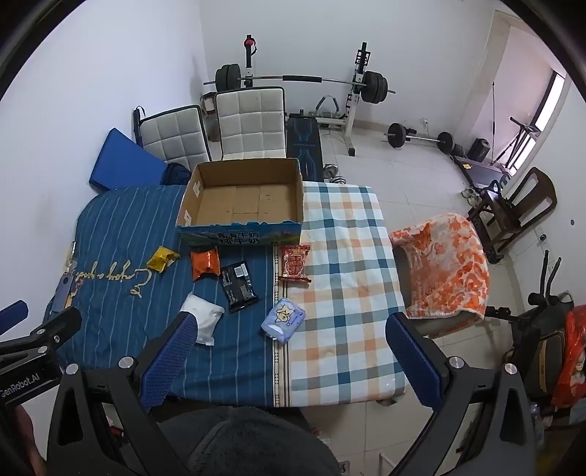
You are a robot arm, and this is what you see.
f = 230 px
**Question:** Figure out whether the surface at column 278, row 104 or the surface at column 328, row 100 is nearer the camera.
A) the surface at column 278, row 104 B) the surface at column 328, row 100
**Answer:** A)

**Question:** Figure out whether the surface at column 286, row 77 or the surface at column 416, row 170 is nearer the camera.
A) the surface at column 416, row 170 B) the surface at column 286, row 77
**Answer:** B)

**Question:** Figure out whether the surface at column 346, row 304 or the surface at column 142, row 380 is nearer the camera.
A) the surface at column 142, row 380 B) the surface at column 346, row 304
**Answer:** A)

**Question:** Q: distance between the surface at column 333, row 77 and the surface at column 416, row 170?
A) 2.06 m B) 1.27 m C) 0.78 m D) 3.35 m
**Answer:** B)

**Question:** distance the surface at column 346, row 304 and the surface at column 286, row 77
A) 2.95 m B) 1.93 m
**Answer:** B)

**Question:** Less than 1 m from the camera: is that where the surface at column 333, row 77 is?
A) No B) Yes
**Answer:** A)

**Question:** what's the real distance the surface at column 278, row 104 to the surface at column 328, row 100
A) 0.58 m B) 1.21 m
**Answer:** B)

